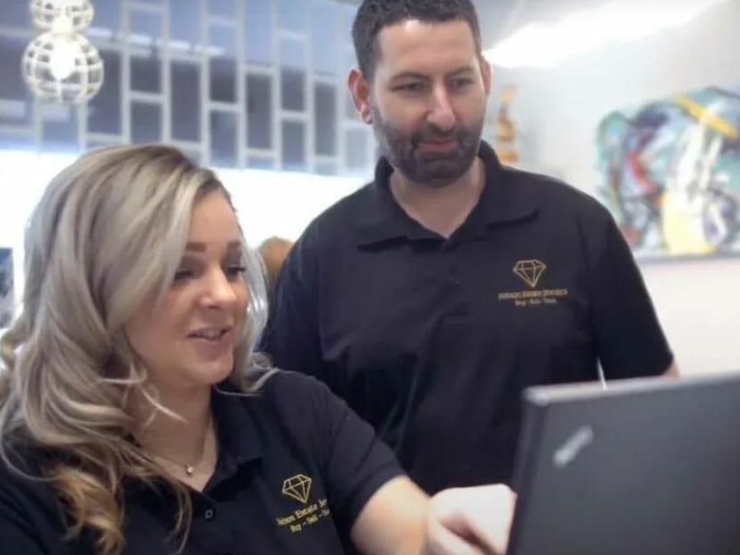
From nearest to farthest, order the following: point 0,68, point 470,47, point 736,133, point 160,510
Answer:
point 160,510 < point 470,47 < point 736,133 < point 0,68

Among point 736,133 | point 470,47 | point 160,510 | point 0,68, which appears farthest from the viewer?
point 0,68

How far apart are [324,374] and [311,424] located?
0.26 metres

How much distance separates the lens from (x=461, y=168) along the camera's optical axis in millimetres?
1476

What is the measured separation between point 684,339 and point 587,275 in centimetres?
169

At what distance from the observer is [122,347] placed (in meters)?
1.10

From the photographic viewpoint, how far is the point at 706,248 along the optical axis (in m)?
2.91

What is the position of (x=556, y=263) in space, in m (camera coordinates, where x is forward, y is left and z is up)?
(1.48, -0.32, 0.02)

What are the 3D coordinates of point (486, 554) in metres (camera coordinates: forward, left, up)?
(0.90, -0.12, -0.29)

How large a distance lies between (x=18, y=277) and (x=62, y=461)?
33 cm

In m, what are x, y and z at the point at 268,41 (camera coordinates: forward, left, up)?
(4.05, 0.48, 1.12)

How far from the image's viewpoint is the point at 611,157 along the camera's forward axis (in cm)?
331

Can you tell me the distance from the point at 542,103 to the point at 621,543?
10.9ft

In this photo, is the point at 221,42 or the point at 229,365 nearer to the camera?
the point at 229,365

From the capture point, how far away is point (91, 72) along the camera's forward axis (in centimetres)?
273

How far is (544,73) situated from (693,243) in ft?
3.86

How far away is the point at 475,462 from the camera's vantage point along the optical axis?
4.63ft

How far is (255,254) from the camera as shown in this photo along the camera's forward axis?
1362 mm

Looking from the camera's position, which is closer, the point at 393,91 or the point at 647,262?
the point at 393,91

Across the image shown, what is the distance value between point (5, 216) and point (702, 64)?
272 cm

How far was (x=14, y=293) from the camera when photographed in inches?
48.8

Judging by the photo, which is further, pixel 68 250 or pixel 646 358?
pixel 646 358

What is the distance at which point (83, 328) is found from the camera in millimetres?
1076
